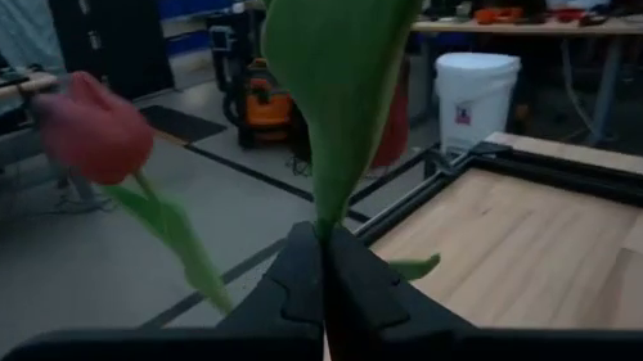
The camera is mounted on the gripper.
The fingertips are 31.2 cm off the table.
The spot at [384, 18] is 36.8 cm above the table.
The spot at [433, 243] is 0.0 cm above the table.
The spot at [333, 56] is 36.1 cm above the table.
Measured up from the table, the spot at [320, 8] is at 37.1 cm.
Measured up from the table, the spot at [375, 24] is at 36.7 cm.
